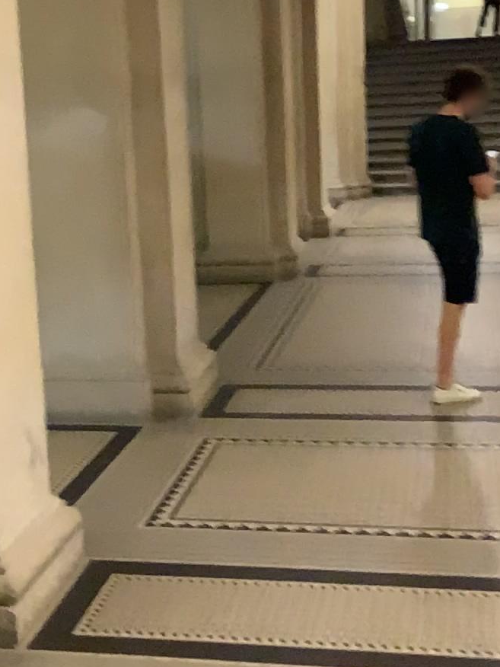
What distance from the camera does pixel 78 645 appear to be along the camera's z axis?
3.98 meters

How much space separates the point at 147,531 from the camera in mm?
4910

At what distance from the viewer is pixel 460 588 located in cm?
427

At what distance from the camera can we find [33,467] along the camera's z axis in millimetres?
4289

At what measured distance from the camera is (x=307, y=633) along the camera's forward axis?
13.2 feet

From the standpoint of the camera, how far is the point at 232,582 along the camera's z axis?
4.43m
